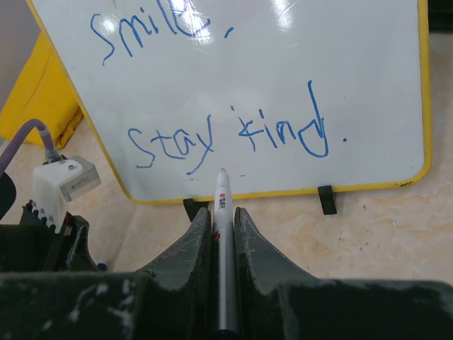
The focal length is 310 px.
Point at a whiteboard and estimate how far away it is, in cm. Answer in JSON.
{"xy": [266, 88], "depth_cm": 27.4}
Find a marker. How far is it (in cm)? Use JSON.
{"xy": [224, 326], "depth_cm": 7.7}
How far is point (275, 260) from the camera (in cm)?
8.5
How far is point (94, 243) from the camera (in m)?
0.436
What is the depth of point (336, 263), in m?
0.298
